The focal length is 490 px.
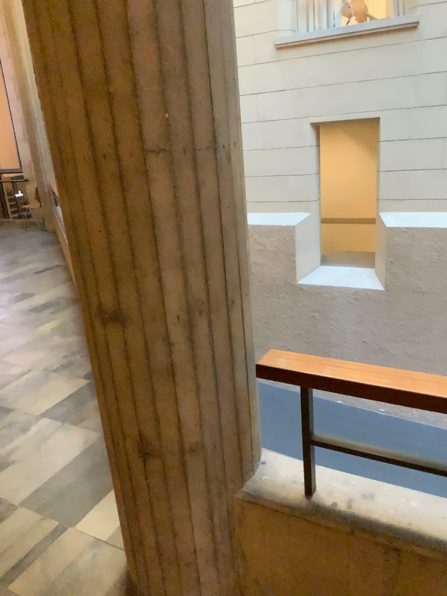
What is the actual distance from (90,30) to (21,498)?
2.07 meters

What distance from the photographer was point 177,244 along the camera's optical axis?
4.21 ft

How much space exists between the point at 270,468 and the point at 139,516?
0.45 metres

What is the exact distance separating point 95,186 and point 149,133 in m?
0.20

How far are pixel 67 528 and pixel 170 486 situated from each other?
0.88 metres

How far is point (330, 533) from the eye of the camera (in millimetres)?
1460

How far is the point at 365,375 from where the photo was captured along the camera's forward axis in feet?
4.35

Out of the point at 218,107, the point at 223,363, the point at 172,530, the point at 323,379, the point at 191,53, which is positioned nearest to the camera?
the point at 191,53

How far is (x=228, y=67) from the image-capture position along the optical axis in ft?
4.16

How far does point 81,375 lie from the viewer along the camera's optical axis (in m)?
3.49

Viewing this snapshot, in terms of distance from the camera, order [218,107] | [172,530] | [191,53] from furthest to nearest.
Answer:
1. [172,530]
2. [218,107]
3. [191,53]

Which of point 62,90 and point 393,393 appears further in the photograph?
point 393,393

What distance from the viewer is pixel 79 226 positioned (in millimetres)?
1335

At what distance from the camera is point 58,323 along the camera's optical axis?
444cm

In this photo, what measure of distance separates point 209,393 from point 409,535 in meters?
0.67

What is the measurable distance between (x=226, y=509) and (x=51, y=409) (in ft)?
6.01

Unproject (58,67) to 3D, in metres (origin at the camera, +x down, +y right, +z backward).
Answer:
(-0.54, -0.39, -1.19)

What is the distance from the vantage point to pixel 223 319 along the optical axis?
1408mm

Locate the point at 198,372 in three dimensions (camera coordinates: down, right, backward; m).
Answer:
(0.23, -0.07, -1.40)

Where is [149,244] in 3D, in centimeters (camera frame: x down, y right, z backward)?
(-12, -19, -127)

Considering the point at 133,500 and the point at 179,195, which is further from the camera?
the point at 133,500

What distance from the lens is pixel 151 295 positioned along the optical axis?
4.30 feet

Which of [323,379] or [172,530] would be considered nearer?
[323,379]
